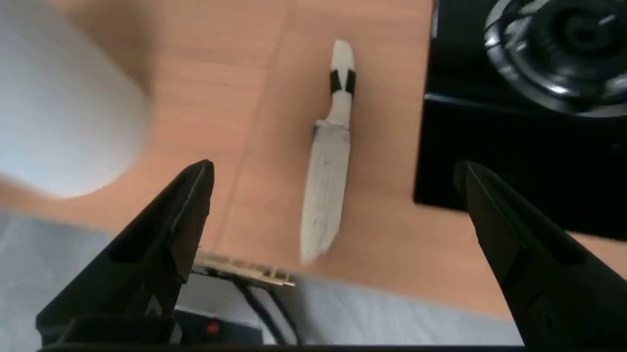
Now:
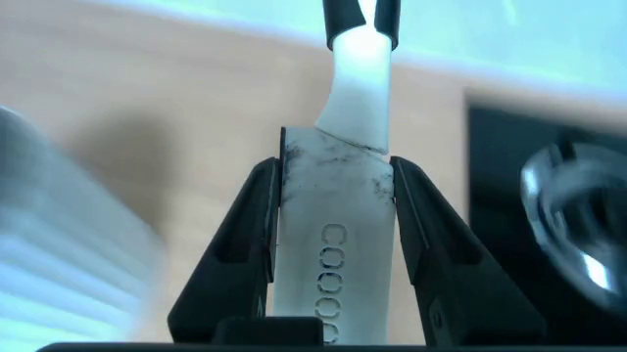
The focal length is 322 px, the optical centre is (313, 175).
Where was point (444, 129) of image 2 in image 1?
out of view
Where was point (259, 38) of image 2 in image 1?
out of view
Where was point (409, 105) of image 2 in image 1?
out of view
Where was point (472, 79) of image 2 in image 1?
out of view
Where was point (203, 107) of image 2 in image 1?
out of view
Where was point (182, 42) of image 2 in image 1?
out of view
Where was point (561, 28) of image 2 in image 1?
out of view
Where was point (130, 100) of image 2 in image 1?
out of view
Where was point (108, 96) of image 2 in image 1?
out of view
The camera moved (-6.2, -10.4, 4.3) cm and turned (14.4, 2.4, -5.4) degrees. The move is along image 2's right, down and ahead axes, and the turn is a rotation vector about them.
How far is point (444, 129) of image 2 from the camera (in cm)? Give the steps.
Match in image 1: out of view, so can't triangulate
Estimated depth: about 46.2 cm
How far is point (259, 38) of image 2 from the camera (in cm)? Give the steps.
Match in image 1: out of view, so can't triangulate
Estimated depth: about 54.3 cm
